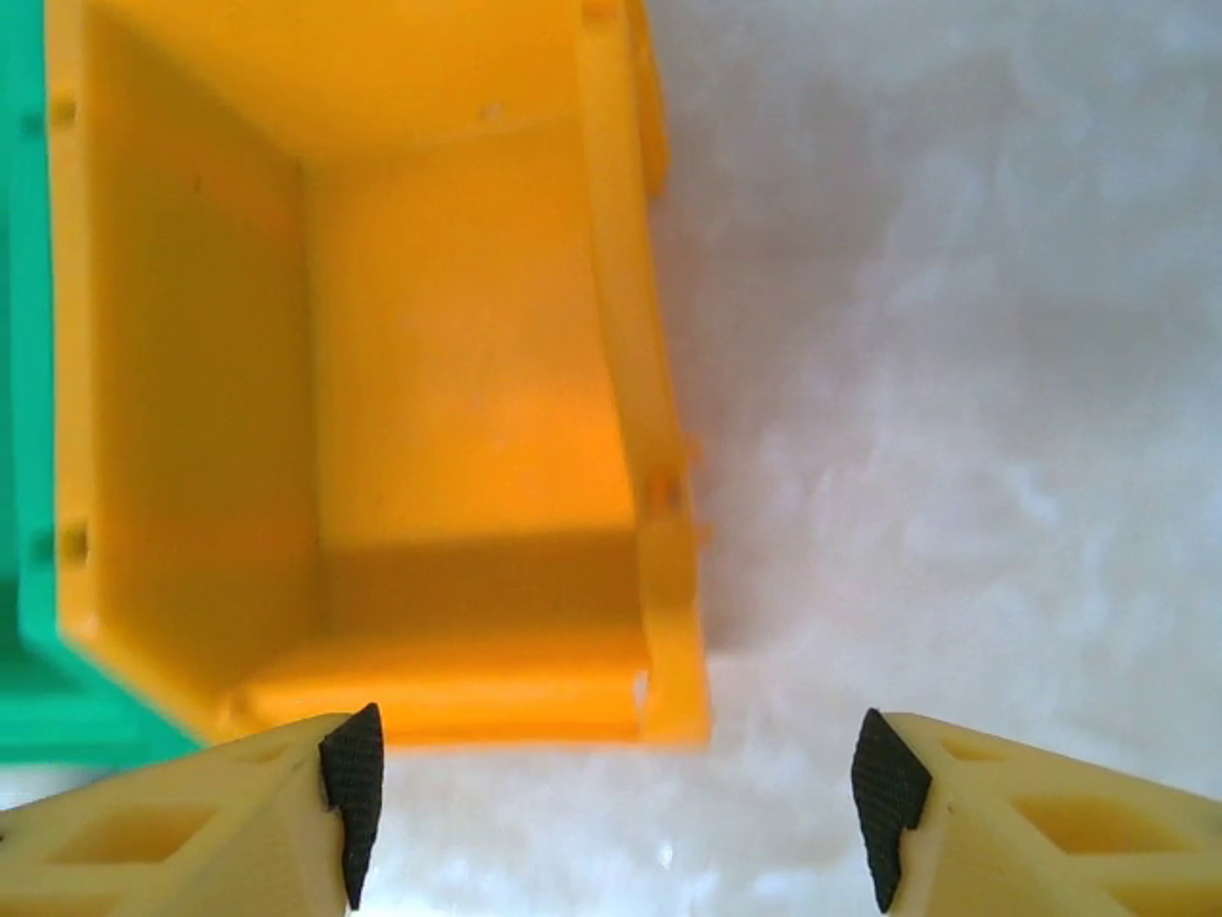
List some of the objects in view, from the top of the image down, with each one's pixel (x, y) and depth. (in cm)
orange plastic bin: [365, 390], 22.0 cm
green plastic bin: [56, 705], 18.4 cm

